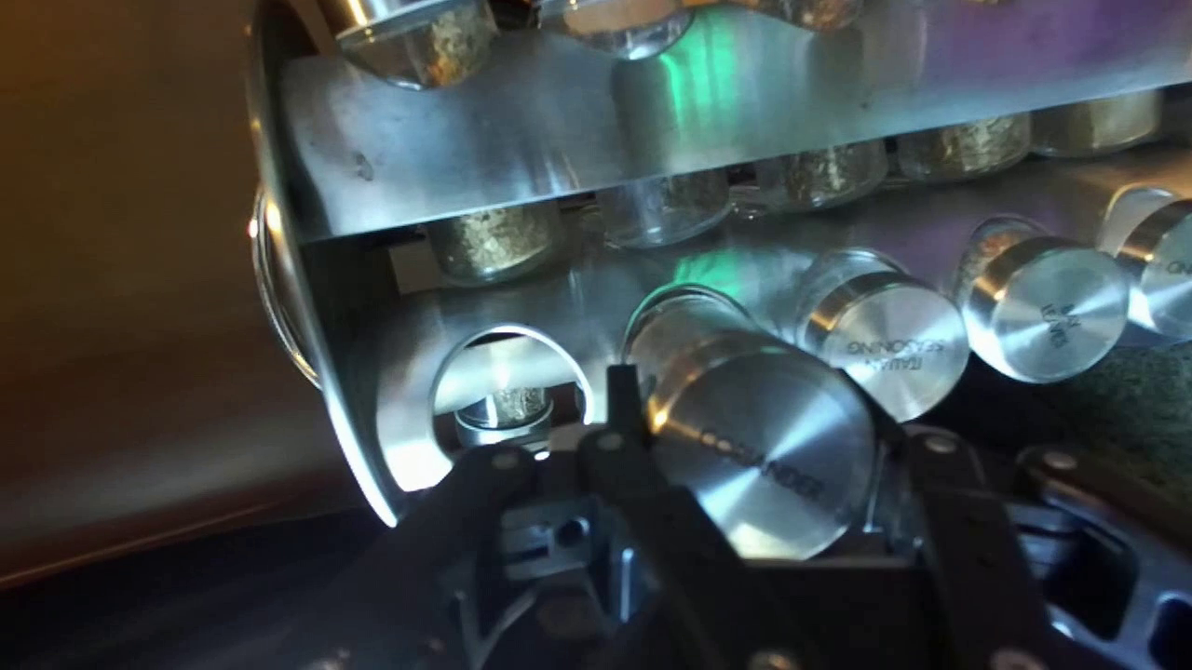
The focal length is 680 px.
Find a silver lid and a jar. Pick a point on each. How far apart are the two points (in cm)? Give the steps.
Silver lid: at (1045, 305), depth ≈ 20.2 cm
Jar: at (970, 150), depth ≈ 23.4 cm
Gap in the image plane ≈ 5.5 cm
Depth gap = 23.4 − 20.2 = 3.2 cm
Straight-line distance = √(gap in the image plane² + depth gap²) = √(5.5² + 3.2²) = 6.4 cm
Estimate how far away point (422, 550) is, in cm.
9.5
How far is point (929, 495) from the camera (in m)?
0.102
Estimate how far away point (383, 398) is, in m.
0.188
